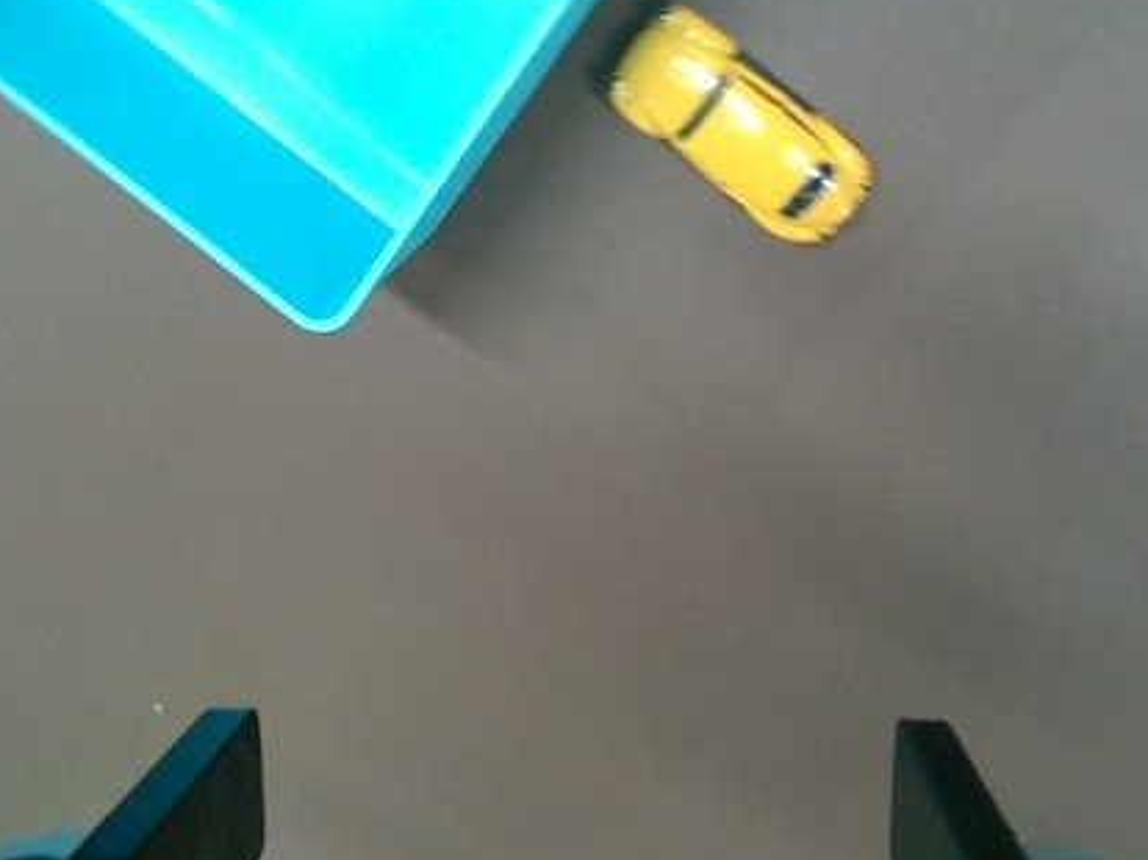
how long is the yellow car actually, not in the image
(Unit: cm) 10.9
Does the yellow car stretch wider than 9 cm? Nope.
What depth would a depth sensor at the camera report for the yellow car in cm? 40.3
